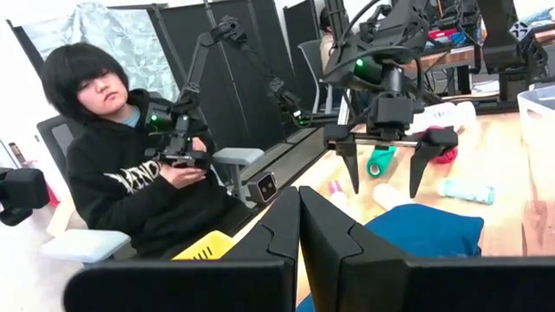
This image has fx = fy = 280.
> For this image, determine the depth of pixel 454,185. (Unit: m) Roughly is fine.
0.42 metres
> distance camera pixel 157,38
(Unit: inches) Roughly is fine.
92 inches
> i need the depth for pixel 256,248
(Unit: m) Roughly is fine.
0.06 metres
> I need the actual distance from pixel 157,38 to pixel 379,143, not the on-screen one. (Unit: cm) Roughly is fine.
244 centimetres
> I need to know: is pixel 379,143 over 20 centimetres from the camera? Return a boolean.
True
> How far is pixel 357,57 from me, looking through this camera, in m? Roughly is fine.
0.40 metres
